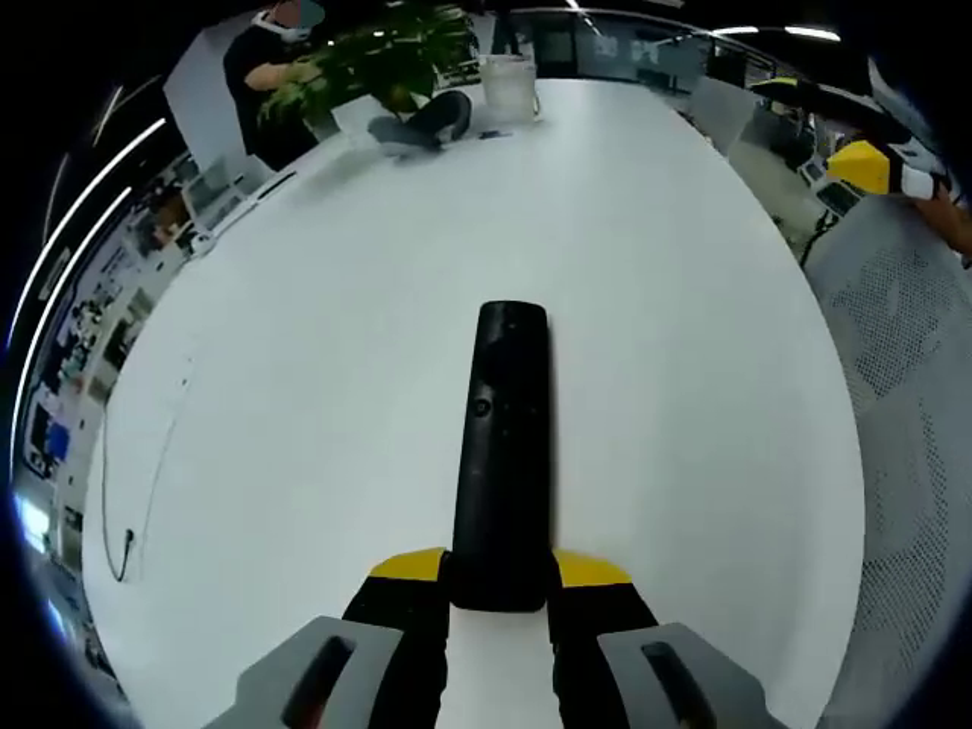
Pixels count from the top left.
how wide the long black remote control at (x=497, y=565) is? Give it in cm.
3.5 cm
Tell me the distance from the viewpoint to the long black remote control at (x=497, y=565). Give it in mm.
101 mm
